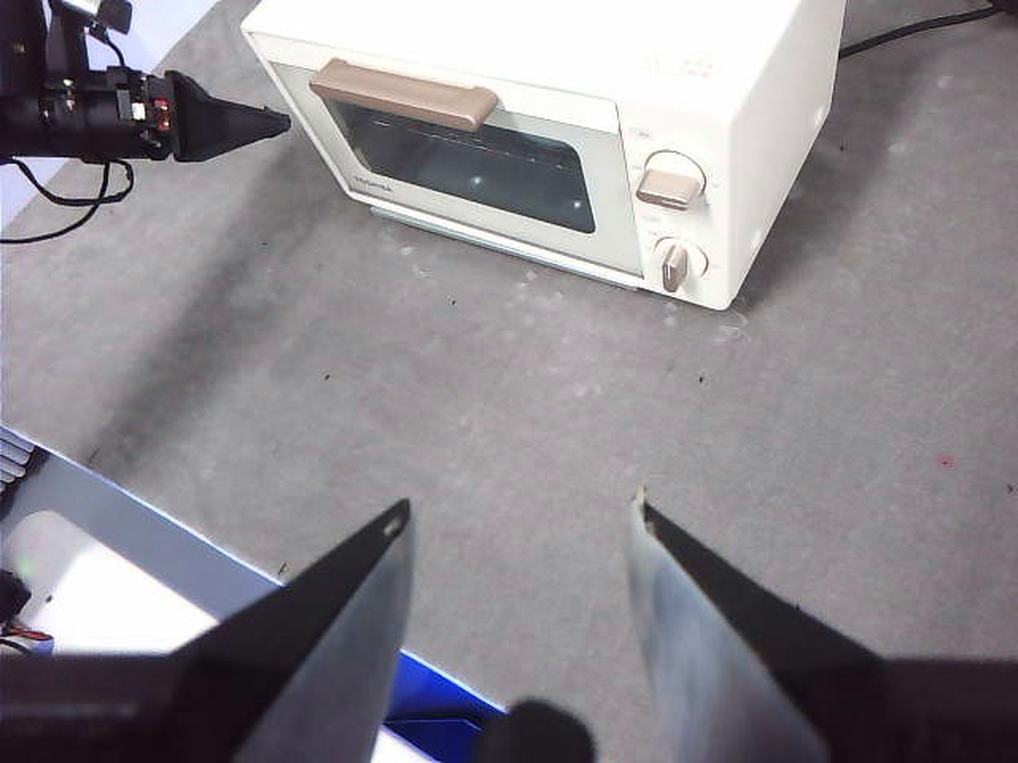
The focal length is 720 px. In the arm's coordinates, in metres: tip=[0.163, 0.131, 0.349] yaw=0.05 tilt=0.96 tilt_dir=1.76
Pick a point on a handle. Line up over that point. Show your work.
Handle: pixel (454, 107)
Where the gripper would land: (627, 740)
Offset right in the picture ≈ -0.067 m
Offset up in the picture ≈ 0.315 m
Picture right, in the arm's axes = (cos(yaw), sin(yaw)) = (cos(0.05), sin(0.05)) = (0.999, 0.050)
Picture up, in the arm's axes = (-sin(yaw), cos(yaw)) = (-0.050, 0.999)
Move = offset right × picture right + offset up × picture up = -0.067 × (0.999, 0.050) + 0.315 × (-0.050, 0.999) = (-0.083, 0.311) m
New position = tip + move = (0.163, 0.131) + (-0.083, 0.311) = (0.080, 0.442) m
Distance to move = √((-0.083)² + 0.311²) = 0.322 m
Lined up already (within 0.02 m)? 0.322 ≥ 0.02, so no
